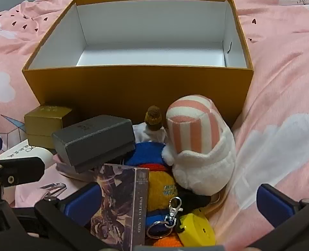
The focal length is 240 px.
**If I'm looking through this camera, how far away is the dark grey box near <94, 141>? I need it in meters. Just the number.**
0.259

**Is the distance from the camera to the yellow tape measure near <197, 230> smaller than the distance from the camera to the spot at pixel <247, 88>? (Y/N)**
Y

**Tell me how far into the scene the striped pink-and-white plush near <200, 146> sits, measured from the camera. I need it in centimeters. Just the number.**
23.6

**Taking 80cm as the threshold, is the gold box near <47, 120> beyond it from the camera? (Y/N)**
N

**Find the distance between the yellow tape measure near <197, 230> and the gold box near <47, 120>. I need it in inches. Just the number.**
9.3

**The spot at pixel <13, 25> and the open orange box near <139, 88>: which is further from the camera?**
spot at pixel <13, 25>

